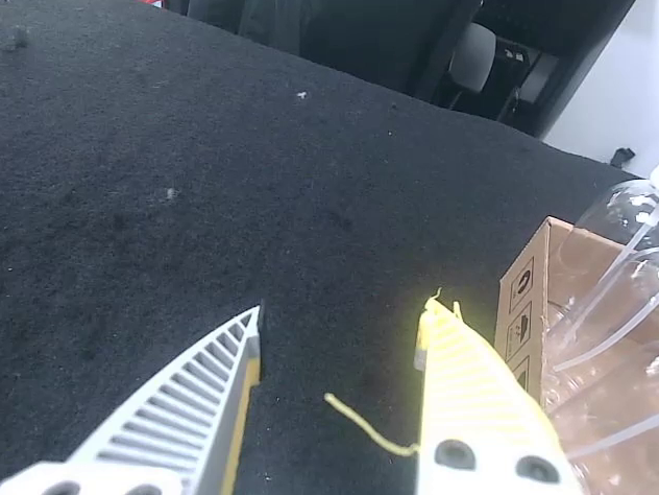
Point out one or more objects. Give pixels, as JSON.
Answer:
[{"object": "cardboard box", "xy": [522, 310]}]

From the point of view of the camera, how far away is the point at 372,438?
0.826ft

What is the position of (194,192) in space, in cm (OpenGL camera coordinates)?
(-9.9, 4.0, -34.6)

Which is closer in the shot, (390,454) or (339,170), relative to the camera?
(390,454)

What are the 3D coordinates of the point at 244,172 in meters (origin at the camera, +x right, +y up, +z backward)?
(-0.067, 0.059, -0.374)

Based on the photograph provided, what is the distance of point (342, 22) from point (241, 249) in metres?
0.432

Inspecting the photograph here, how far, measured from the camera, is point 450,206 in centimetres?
40.3

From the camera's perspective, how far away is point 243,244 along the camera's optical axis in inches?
12.69

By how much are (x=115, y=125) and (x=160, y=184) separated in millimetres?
79

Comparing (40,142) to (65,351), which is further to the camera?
(40,142)

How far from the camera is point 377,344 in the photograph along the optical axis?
0.957 feet

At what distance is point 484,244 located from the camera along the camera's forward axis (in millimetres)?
377

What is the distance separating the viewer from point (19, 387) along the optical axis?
0.746 ft

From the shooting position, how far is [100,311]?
264 millimetres

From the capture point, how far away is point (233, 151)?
15.31 inches

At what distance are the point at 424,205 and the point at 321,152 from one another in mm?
100

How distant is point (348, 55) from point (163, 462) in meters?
0.657
